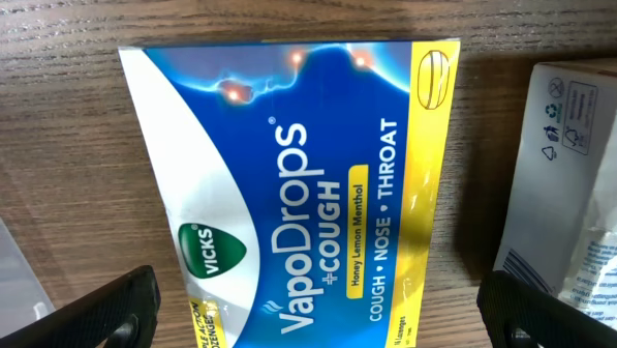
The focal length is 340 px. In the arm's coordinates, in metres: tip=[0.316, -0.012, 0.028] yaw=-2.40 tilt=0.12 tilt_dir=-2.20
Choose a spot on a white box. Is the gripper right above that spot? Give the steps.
White box: pixel (593, 204)
Going straight down, the gripper lands at: (324, 264)
Offset right in the picture ≈ 0.075 m
Offset up in the picture ≈ 0.022 m
Picture right, in the arm's axes = (cos(yaw), sin(yaw)) = (cos(-2.40), sin(-2.40)) = (-0.737, -0.675)
Picture up, in the arm's axes = (-sin(yaw), cos(yaw)) = (0.675, -0.737)
Move = offset right · picture right + offset up · picture up = 0.075 · (-0.737, -0.675) + 0.022 · (0.675, -0.737) = (-0.040, -0.067) m
New position = tip + move = (0.316, -0.012) + (-0.040, -0.067) = (0.276, -0.079) m
Distance to move = √((-0.040)² + (-0.067)²) = 0.078 m
Lined up (within 0.02 m)? 0.078 ≥ 0.02, so no
